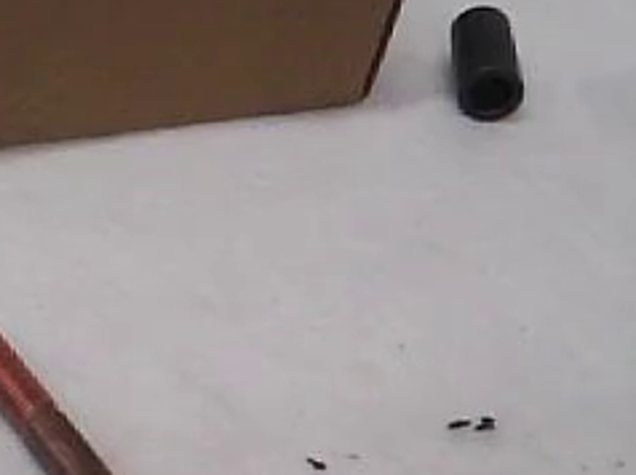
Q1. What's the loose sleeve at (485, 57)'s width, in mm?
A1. 18 mm.

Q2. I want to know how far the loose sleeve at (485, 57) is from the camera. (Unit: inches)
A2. 14.3 in.

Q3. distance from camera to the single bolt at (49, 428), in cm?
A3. 24.6 cm.

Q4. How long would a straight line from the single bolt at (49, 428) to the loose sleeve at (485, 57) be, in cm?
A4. 18.5 cm.

